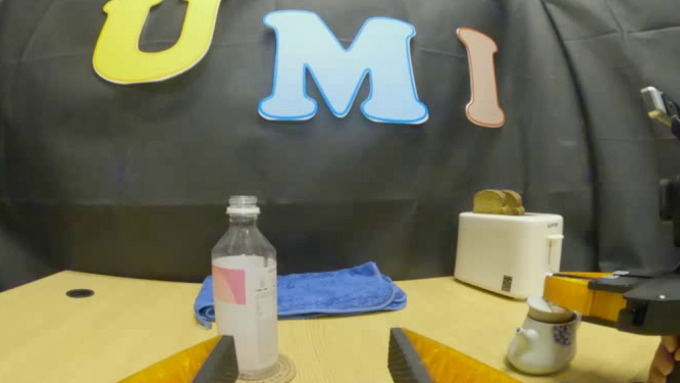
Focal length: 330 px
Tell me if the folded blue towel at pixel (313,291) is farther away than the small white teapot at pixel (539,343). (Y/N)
Y
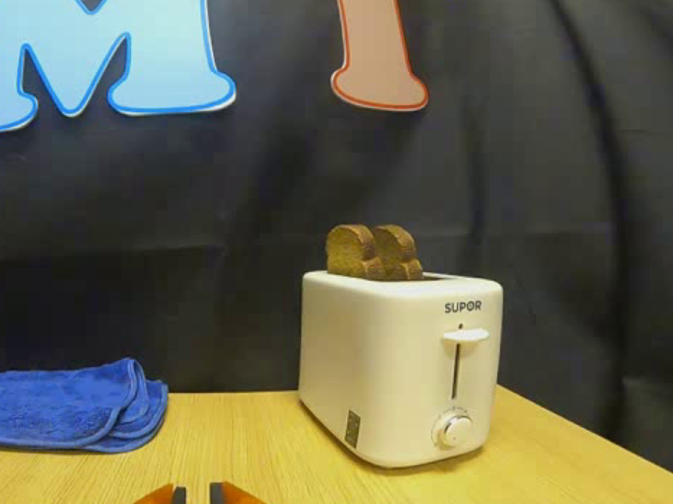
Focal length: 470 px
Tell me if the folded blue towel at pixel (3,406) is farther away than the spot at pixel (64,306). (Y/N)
N
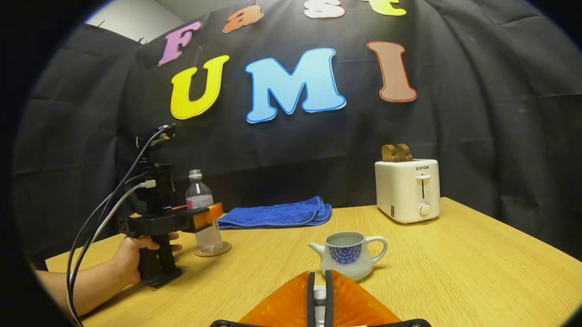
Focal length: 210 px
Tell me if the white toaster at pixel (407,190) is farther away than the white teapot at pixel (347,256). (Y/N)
Y
